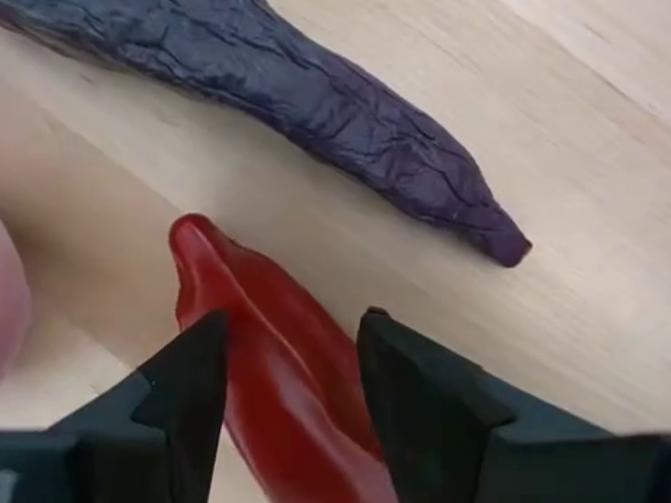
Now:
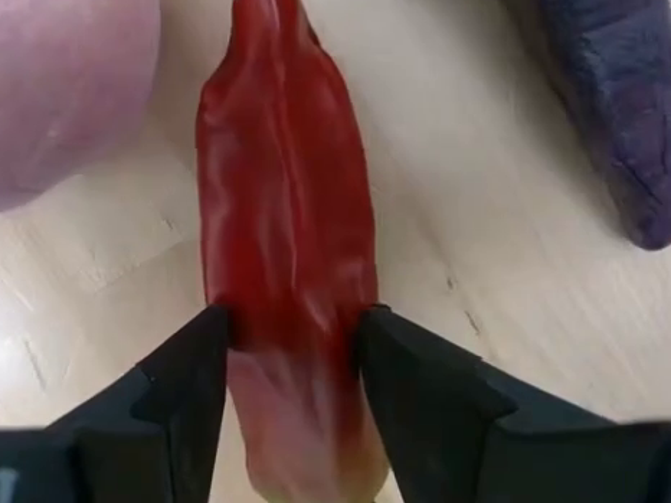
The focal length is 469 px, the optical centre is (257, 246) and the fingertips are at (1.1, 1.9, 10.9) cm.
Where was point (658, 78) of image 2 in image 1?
[413, 144]
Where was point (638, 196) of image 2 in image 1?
[464, 232]
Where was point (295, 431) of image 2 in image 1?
out of view
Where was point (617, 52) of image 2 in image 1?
[364, 143]
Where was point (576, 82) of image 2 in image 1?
[353, 174]
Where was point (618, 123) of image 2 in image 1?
[402, 188]
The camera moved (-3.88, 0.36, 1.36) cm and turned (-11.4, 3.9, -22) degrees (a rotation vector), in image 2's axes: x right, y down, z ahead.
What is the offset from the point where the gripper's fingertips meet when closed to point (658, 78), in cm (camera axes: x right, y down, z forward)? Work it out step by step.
Match in image 1: (413, 144)
Lens distortion: small
With the camera's turn undone = (413, 144) rotated by (11.4, -3.9, 22) degrees = (431, 110)
Disparity in x = 431 − 658 = -227 px
Pixels from centre = 431 − 257 = 174 px
Depth = (focal length × move right − pixels from centre × move ahead) / disparity = (469 × (-3.88) − 174 × 1.36) / (-227) = (-1819.72 − 236.64) / (-227) = -2056.36 / (-227) = 9.1 cm
Right of the camera ≈ 7.9 cm
Down from the camera ≈ -3.3 cm
From the fingertips = (right, down, depth) − fingertips = (7.9, -3.3, 9.1) − (1.1, 1.9, 10.9) = (6.8, -5.2, -1.8) cm
Between the fingers? no
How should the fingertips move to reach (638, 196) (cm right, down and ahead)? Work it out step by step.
Match in image 1: (464, 232)
Lens distortion: small
With the camera's turn undone = (464, 232) rotated by (11.4, -3.9, 22) degrees = (437, 213)
Disparity in x = 437 − 638 = -201 px
Pixels from centre = 437 − 257 = 180 px
Depth = (focal length × move right − pixels from centre × move ahead) / disparity = (469 × (-3.88) − 180 × 1.36) / (-201) = (-1819.72 − 244.8) / (-201) = -2064.52 / (-201) = 10.3 cm
Right of the camera = (x − centre x) × depth / focal length = (638 − 257) × 10.3 / 469 = 8.4 cm
Down from the camera = (y − centre y) × depth / focal length = (196 − 246) × 10.3 / 469 = -1.1 cm
From the fingertips = (right, down, depth) − fingertips = (8.4, -1.1, 10.3) − (1.1, 1.9, 10.9) = (7.3, -3.0, -0.6) cm
Between the fingers? no
